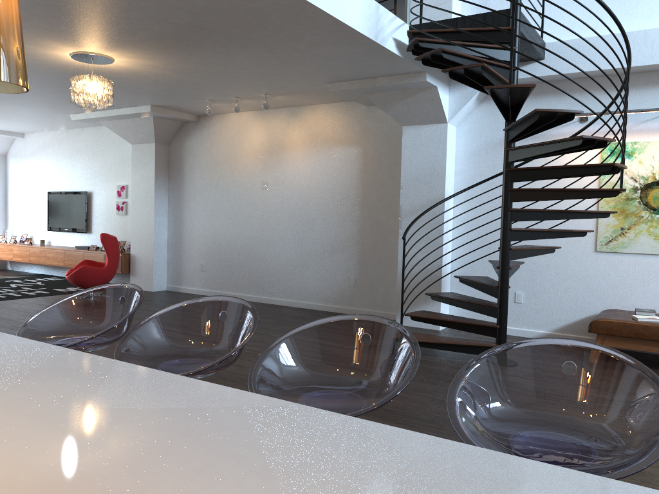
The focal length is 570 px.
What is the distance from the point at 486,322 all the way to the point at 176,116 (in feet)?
19.9

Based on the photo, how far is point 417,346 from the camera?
1.72 meters

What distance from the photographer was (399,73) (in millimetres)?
6411

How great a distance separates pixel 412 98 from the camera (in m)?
6.85

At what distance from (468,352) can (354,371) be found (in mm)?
3880

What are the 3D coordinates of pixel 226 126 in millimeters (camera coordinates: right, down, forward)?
(-1659, -1950, 9221)

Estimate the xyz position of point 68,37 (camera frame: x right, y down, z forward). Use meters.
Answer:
(-2.48, -1.99, 5.43)

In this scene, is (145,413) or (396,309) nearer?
(145,413)

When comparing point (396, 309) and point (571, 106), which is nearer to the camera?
point (571, 106)

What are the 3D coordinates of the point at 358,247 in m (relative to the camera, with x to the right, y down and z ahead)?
(0.41, 0.01, 7.98)

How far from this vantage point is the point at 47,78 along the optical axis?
711cm

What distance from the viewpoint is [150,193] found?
9.78m

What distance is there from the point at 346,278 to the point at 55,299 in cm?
445

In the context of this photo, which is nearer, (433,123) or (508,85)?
(508,85)

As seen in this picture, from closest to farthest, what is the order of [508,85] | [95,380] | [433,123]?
[95,380] < [508,85] < [433,123]

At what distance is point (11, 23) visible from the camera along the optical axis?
3.91ft

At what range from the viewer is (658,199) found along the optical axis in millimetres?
6021

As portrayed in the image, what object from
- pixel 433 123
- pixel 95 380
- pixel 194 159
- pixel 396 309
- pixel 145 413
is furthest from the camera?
pixel 194 159

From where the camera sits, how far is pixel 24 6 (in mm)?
4643

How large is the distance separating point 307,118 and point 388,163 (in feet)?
4.98

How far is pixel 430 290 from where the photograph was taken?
7103 mm

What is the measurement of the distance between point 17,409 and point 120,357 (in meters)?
0.66

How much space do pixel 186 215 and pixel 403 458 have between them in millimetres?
9042
